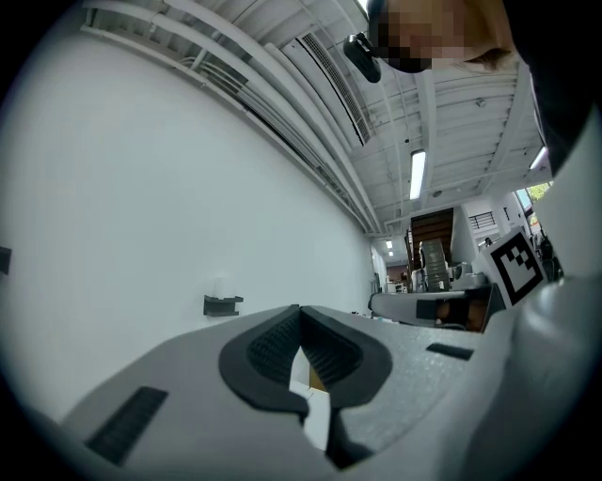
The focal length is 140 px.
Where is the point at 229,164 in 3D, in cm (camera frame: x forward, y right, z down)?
(79.4, -45.6, -48.3)

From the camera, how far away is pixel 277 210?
1108 millimetres

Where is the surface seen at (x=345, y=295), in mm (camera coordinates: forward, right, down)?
(1930, 660, 808)

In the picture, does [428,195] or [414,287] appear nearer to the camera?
[428,195]

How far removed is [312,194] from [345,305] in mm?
1577

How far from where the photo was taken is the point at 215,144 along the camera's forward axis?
2.367 feet

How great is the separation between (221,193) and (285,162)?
0.81 m

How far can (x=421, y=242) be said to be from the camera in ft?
9.36

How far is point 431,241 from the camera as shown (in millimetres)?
2643

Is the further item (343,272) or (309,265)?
(343,272)

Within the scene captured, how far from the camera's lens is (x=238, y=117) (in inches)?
34.65

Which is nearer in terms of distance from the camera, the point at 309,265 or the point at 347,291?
the point at 309,265

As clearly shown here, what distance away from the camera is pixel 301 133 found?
1207mm

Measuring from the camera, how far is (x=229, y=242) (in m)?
0.73

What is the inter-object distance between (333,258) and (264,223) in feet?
3.67

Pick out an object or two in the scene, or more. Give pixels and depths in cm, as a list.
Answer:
- pale roll (220, 285): 62.3 cm
- holder (222, 303): 61.3 cm

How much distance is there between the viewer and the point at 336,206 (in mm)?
2221

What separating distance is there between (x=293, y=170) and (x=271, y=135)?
0.41 metres
